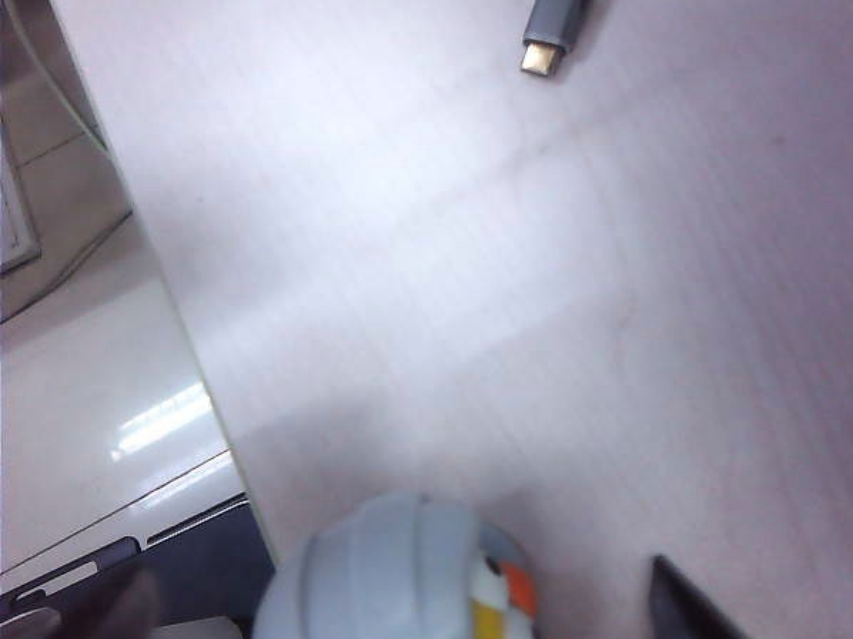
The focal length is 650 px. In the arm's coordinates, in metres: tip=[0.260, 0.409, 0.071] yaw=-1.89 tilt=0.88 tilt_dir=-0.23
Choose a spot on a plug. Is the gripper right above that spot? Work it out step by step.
Plug: pixel (548, 32)
Where the gripper would land: (404, 567)
Gap right in the picture ≈ 0.023 m
Gap up in the picture ≈ 0.120 m
Picture right, in the arm's axes = (cos(yaw), sin(yaw)) = (cos(-1.89), sin(-1.89)) = (-0.314, -0.949)
Picture up, in the arm's axes = (-sin(yaw), cos(yaw)) = (0.949, -0.314)
Move = gap right × picture right + gap up × picture up = 0.023 × (-0.314, -0.949) + 0.120 × (0.949, -0.314) = (0.107, -0.060) m
Target = tip + move = (0.260, 0.409) + (0.107, -0.060) = (0.367, 0.349) m
Distance to move = √(0.107² + (-0.060)²) = 0.123 m
Lined up (within 0.02 m)? 0.123 ≥ 0.02, so no
